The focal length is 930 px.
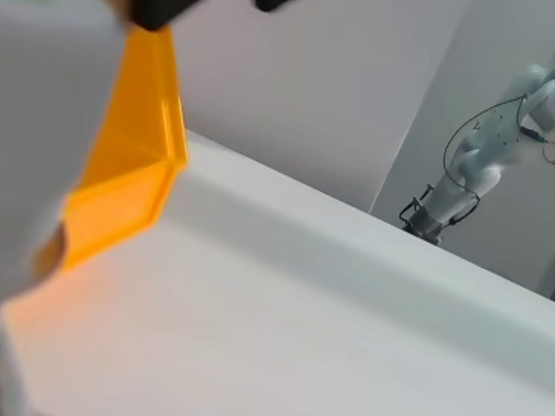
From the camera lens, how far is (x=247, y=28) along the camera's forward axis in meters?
0.786

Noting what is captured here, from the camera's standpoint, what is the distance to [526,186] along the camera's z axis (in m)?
2.268

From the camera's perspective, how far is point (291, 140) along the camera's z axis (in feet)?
2.656

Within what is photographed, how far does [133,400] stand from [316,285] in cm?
21.0

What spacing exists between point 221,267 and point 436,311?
158 millimetres

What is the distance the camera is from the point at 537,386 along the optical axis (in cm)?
55.0

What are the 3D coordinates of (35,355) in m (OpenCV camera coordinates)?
(-0.094, 0.058, 0.368)

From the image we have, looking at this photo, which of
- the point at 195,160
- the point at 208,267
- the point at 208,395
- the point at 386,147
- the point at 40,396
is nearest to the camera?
the point at 40,396

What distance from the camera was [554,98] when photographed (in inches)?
70.72

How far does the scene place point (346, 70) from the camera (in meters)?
0.787

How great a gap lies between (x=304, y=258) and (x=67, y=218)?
0.825 ft

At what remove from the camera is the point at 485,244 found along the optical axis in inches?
91.43

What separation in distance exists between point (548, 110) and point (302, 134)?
44.04 inches

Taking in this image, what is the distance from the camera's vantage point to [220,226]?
58.5 cm

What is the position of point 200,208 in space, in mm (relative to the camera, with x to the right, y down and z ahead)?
(-50, 0, 604)

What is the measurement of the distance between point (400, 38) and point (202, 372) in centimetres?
44.6

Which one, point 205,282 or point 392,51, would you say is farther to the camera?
point 392,51

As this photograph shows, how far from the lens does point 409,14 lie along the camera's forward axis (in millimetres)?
767

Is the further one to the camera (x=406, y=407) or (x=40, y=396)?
(x=406, y=407)

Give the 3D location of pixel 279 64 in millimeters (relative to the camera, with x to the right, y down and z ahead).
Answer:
(2, -121, 792)

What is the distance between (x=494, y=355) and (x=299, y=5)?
0.352m

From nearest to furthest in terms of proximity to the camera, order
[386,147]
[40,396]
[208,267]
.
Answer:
1. [40,396]
2. [208,267]
3. [386,147]

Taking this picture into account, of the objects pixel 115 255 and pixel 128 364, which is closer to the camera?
pixel 128 364
